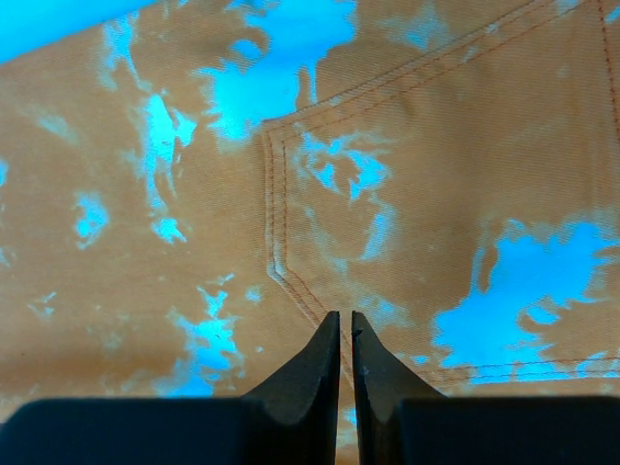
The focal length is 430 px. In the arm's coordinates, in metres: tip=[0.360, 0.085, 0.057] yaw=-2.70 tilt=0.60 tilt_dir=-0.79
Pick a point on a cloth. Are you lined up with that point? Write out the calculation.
Cloth: pixel (464, 172)
Going straight down, the gripper lands at: (364, 286)
Gap right in the image ≈ 0.039 m
Gap up in the image ≈ 0.048 m
Image right, in the arm's axes = (cos(yaw), sin(yaw)) = (cos(-2.70), sin(-2.70)) = (-0.904, -0.427)
Image up, in the arm's axes = (-sin(yaw), cos(yaw)) = (0.427, -0.904)
Move = gap right * image right + gap up * image up = 0.039 * (-0.904, -0.427) + 0.048 * (0.427, -0.904) = (-0.015, -0.060) m
New position = tip + move = (0.360, 0.085) + (-0.015, -0.060) = (0.345, 0.025) m
Distance to move = sqrt((-0.015)^2 + (-0.060)^2) = 0.062 m
Lined up (within 0.02 m)? 0.062 >= 0.02, so no
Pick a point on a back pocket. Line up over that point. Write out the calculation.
Back pocket: pixel (464, 200)
Going straight down, the gripper lands at: (364, 286)
Gap right in the image ≈ 0.040 m
Gap up in the image ≈ 0.038 m
Image right, in the arm's axes = (cos(yaw), sin(yaw)) = (cos(-2.70), sin(-2.70)) = (-0.904, -0.427)
Image up, in the arm's axes = (-sin(yaw), cos(yaw)) = (0.427, -0.904)
Move = gap right * image right + gap up * image up = 0.040 * (-0.904, -0.427) + 0.038 * (0.427, -0.904) = (-0.020, -0.051) m
New position = tip + move = (0.360, 0.085) + (-0.020, -0.051) = (0.340, 0.034) m
Distance to move = sqrt((-0.020)^2 + (-0.051)^2) = 0.055 m
Lined up already (within 0.02 m)? 0.055 >= 0.02, so no
